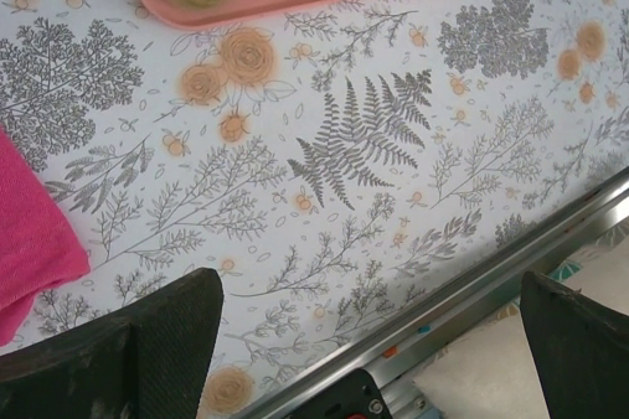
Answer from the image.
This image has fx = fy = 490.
Operator: left or right to line up w/ the magenta cloth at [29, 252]?
Robot: My answer: left.
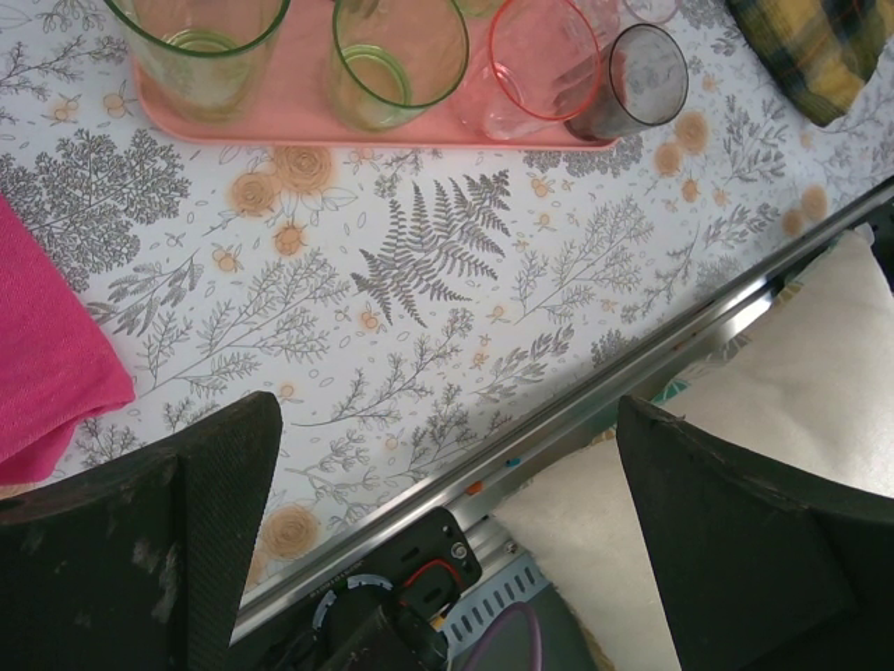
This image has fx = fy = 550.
Operator: left or right to line up w/ the tray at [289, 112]?
Robot: My answer: left.
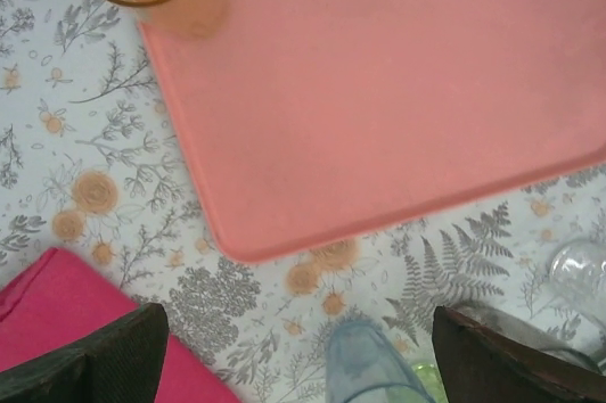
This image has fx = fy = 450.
Operator: left or right to line up w/ the magenta cloth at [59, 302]?
Robot: My answer: left.
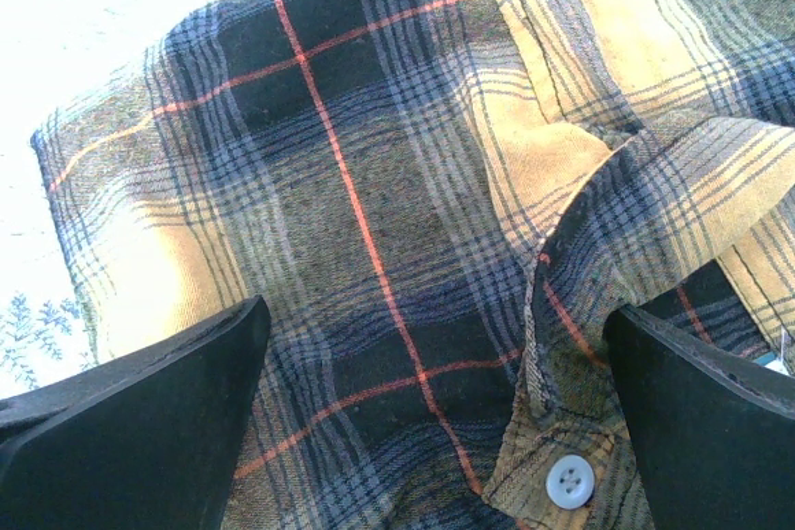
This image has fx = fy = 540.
Operator: left or right to line up w/ the plaid cloth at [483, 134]?
Robot: My answer: right.
